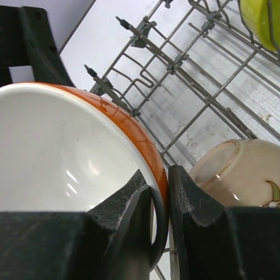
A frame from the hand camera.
Question: What's the approach-axis offset to the orange bowl at (54,151) from the fingertips? Reply in plain English.
Answer: Approximately 1.4 centimetres.

Question: Report fingertip-to-beige flowered bowl at (261,175) range. Reply in plain English.
Answer: Something like 7.2 centimetres.

Question: Is the orange bowl at (54,151) leftward or rightward of the gripper? Reply in plain English.
Answer: Left.

